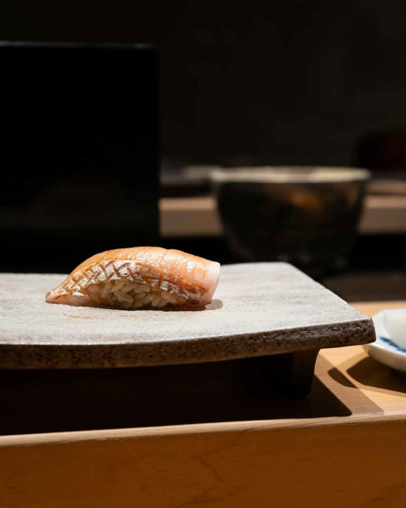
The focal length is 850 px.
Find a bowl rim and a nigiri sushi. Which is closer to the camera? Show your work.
Bowl rim: at (290, 174), depth ≈ 72.2 cm
Nigiri sushi: at (142, 278), depth ≈ 43.0 cm
Comparison: 43.0 < 72.2
Answer: nigiri sushi
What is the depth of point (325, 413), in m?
0.41
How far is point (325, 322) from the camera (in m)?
0.41
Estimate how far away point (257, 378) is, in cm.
44.2
